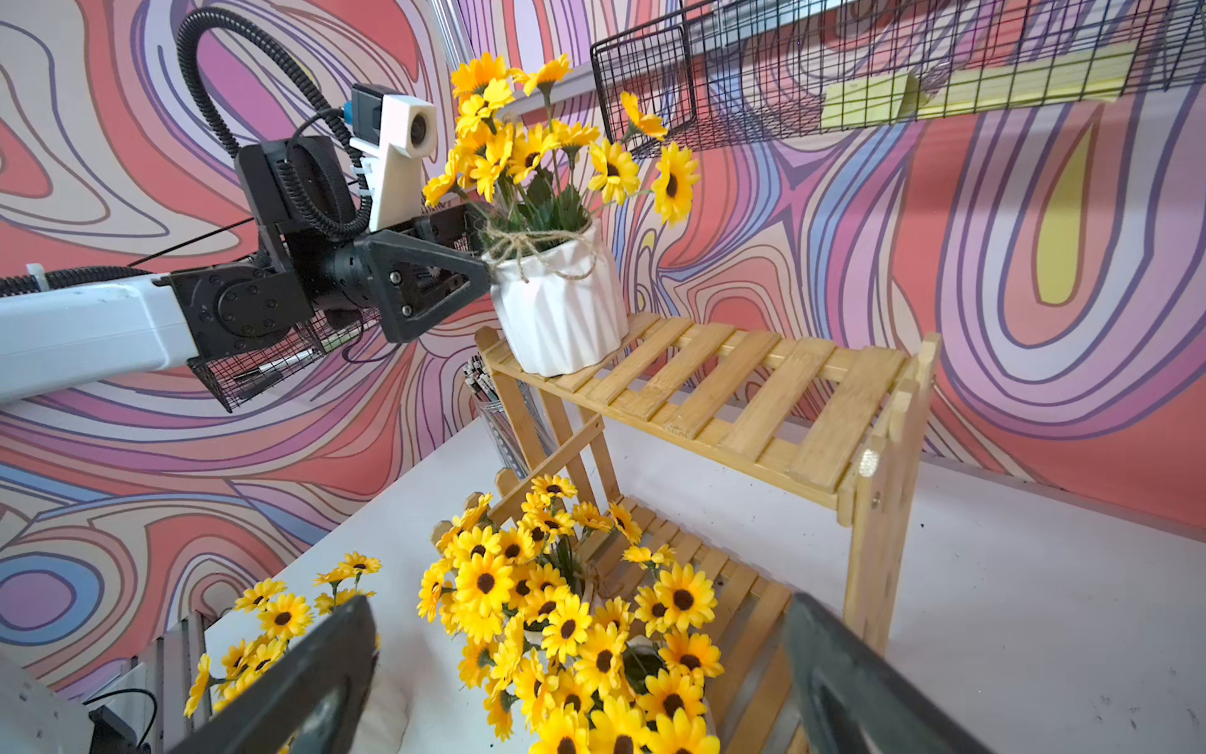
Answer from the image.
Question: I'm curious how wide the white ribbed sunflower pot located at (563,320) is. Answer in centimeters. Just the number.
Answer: 8.8

